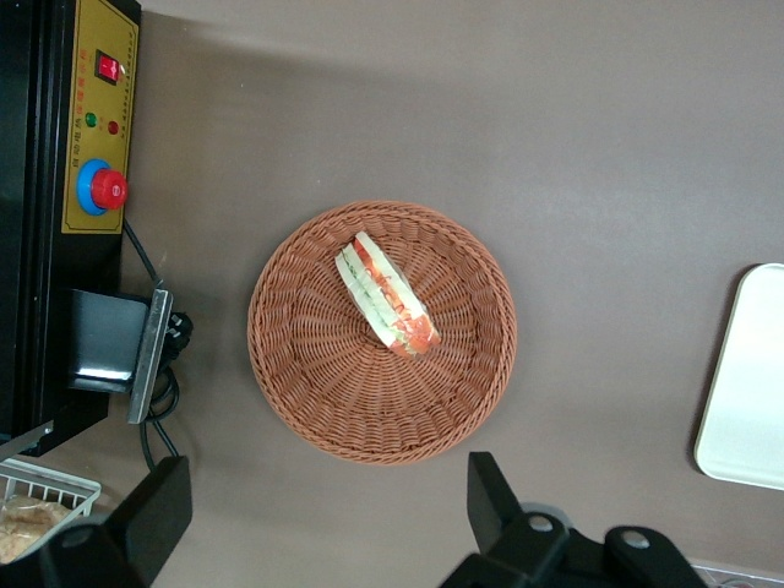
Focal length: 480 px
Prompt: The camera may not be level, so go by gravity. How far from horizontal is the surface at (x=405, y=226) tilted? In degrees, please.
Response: 61°.

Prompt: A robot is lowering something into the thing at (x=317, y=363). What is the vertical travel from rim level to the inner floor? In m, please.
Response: 0.046 meters.

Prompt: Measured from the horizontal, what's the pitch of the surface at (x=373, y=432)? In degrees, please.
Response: 53°.

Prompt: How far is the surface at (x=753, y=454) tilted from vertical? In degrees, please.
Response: 89°.

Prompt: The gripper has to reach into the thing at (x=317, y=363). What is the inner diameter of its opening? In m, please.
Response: 0.273 meters.

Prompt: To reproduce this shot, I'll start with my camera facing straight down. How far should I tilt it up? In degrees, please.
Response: 7°.

